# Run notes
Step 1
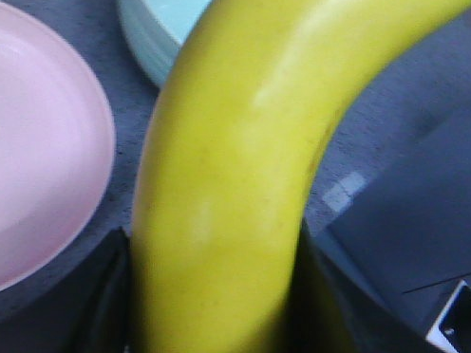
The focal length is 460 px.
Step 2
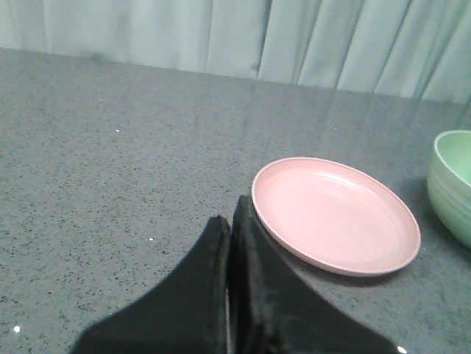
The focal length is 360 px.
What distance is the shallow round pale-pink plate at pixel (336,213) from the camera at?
About 454 mm
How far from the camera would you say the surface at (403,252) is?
About 394 mm
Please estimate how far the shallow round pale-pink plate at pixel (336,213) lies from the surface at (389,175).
About 161 mm
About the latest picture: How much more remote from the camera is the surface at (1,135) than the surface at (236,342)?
About 401 mm
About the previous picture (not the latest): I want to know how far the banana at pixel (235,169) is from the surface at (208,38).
About 27 mm
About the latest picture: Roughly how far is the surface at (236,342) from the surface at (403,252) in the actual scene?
About 362 mm
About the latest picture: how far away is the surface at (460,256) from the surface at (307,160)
About 215 mm
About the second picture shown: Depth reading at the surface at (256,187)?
About 440 mm
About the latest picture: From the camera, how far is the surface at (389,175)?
About 561 mm
